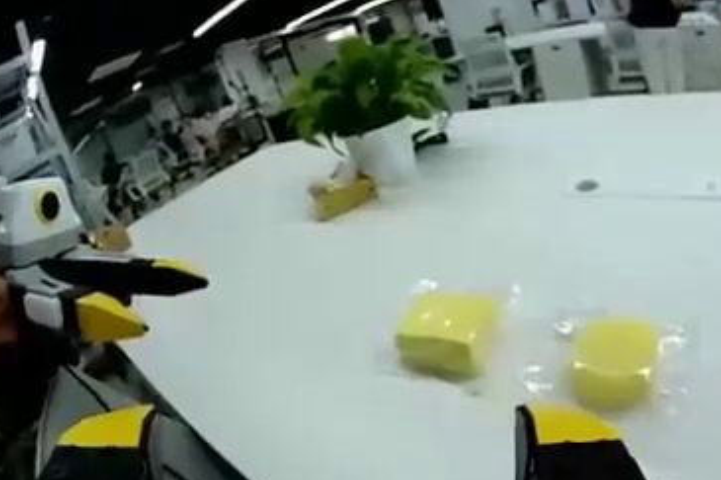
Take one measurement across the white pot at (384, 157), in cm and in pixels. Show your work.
Real size ~ 13.0 cm
Edge pixels: (358, 167), (414, 147)
Apparent size = sqrt((414 - 358)**2 + (167 - 147)**2) = 59 px
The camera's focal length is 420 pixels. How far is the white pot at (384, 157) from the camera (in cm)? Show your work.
Distance = focal length * real size / apparent size = 420 * 13.0 / 59 = 92.5 cm
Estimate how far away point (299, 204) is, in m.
1.007
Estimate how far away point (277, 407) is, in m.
0.406
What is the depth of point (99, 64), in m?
4.609
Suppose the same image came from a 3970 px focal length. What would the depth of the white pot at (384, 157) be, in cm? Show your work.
Distance = focal length * real size / apparent size = 3970 * 13.0 / 59 = 874.7 cm
